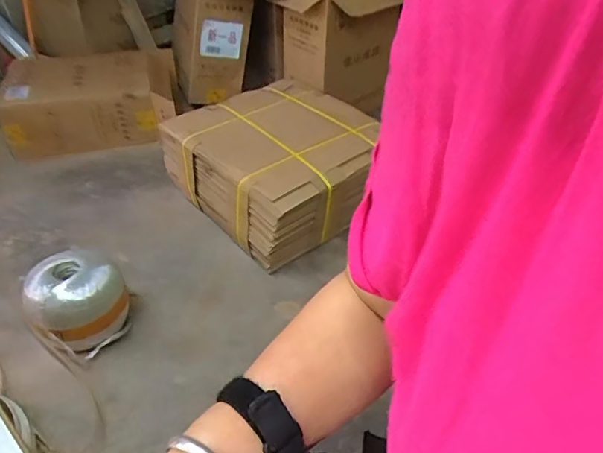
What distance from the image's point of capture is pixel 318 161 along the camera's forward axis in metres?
1.439

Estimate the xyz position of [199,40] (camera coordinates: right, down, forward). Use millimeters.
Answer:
(-417, -762, 1978)

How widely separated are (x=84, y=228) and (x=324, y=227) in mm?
762

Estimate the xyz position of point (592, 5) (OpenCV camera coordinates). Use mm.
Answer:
(95, -72, 157)

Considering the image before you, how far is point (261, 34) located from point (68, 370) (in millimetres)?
1560

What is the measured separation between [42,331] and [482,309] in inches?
47.44

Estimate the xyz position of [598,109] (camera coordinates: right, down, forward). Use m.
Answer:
(0.098, -0.039, 0.159)

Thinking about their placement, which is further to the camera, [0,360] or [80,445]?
[0,360]

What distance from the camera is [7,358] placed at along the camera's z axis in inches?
49.17

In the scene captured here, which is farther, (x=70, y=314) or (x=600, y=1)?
(x=70, y=314)

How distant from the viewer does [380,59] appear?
2071 millimetres

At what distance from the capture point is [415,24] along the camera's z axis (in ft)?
0.696

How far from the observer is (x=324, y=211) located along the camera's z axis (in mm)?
1462

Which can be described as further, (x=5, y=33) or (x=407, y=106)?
(x=5, y=33)

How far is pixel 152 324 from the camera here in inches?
52.41

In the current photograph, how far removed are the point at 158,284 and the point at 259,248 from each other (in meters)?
0.322

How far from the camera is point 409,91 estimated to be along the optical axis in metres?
0.224

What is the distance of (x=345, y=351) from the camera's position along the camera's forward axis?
13.24 inches

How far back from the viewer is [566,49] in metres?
0.161

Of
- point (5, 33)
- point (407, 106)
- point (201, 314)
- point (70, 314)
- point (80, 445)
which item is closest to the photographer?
point (407, 106)

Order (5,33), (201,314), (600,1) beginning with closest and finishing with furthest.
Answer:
(600,1)
(201,314)
(5,33)

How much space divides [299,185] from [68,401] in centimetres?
79.1

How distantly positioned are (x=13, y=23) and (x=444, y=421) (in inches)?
96.79
